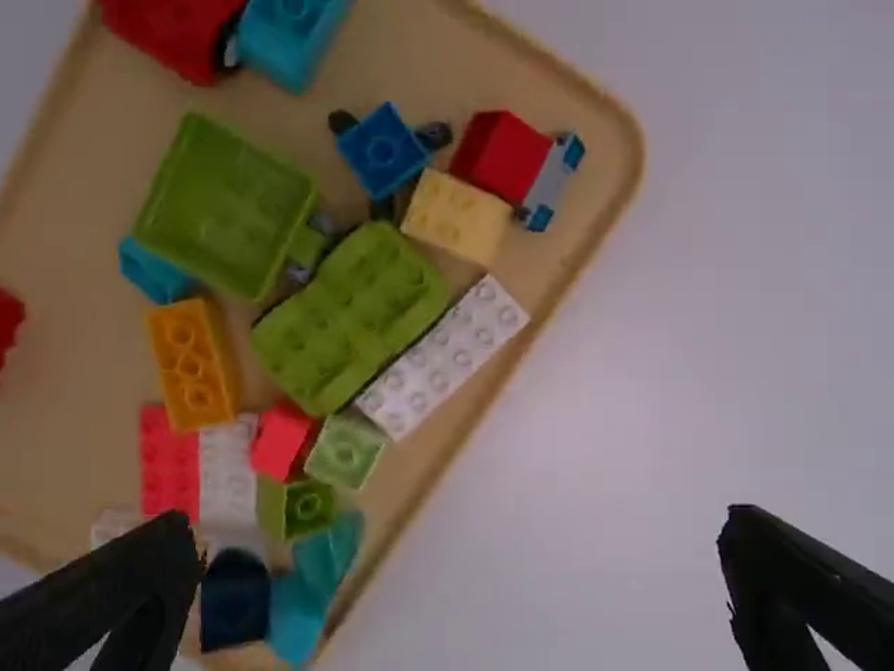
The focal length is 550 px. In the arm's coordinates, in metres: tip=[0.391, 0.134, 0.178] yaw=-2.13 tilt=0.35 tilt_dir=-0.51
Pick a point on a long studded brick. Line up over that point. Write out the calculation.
Long studded brick: at (439, 357)
Going straight down, the gripper lands at: (467, 370)
Gap right in the image ≈ -0.015 m
Gap up in the image ≈ 0.007 m
Image right, in the arm's axes = (cos(yaw), sin(yaw)) = (cos(-2.13), sin(-2.13)) = (-0.531, -0.848)
Image up, in the arm's axes = (-sin(yaw), cos(yaw)) = (0.848, -0.531)
Move = gap right · image right + gap up · image up = -0.015 · (-0.531, -0.848) + 0.007 · (0.848, -0.531) = (0.014, 0.009) m
New position = tip + move = (0.391, 0.134) + (0.014, 0.009) = (0.405, 0.143) m
Length of the move = √(0.014² + 0.009²) = 0.017 m
Lined up before moving (within 0.02 m)? 0.017 < 0.02, so yes
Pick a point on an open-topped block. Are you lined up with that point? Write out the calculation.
Open-topped block: at (225, 207)
Going straight down, the gripper lands at: (467, 370)
Gap right in the image ≈ -0.108 m
Gap up in the image ≈ 0.080 m
Image right, in the arm's axes = (cos(yaw), sin(yaw)) = (cos(-2.13), sin(-2.13)) = (-0.531, -0.848)
Image up, in the arm's axes = (-sin(yaw), cos(yaw)) = (0.848, -0.531)
Move = gap right · image right + gap up · image up = -0.108 · (-0.531, -0.848) + 0.080 · (0.848, -0.531) = (0.125, 0.049) m
New position = tip + move = (0.391, 0.134) + (0.125, 0.049) = (0.516, 0.183) m
Length of the move = √(0.125² + 0.049²) = 0.134 m
Lined up (within 0.02 m)? 0.134 ≥ 0.02, so no
